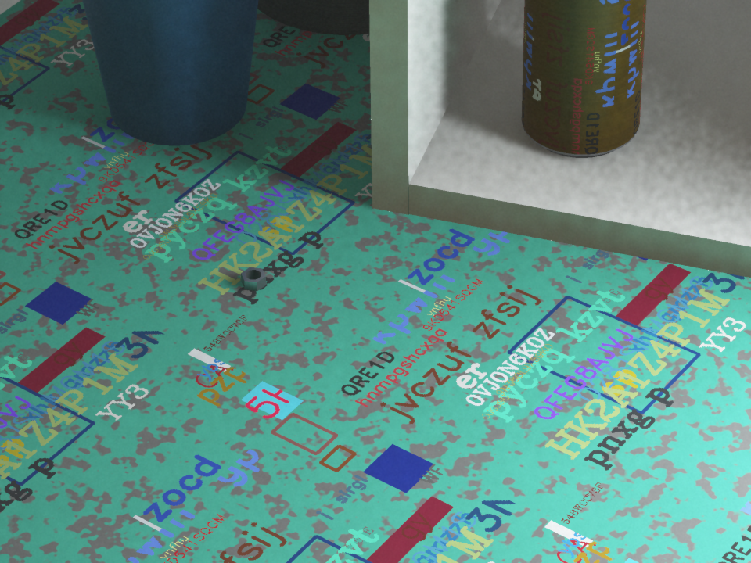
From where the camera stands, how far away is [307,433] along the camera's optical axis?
1.210 meters

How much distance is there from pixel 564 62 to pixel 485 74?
9.1cm

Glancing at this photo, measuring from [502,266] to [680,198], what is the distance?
0.275 ft

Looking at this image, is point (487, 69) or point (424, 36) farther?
point (487, 69)

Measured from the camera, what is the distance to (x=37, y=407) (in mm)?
1224

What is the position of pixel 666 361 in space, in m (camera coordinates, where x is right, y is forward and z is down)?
(0.122, 1.242, 0.033)

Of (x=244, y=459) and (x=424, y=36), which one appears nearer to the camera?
(x=244, y=459)

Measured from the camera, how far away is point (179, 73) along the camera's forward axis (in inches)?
52.34

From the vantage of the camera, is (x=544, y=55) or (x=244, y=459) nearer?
(x=244, y=459)

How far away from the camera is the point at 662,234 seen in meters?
1.284

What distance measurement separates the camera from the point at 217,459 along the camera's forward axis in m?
1.199

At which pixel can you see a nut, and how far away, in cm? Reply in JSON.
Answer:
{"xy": [254, 275], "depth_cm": 128.6}

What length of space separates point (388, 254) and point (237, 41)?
123 millimetres

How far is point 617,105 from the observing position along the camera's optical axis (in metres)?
1.305

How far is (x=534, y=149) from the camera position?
1.329 m

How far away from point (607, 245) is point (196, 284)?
180mm

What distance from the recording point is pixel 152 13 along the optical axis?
4.277ft

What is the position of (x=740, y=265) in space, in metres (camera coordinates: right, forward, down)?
(0.157, 1.282, -0.007)
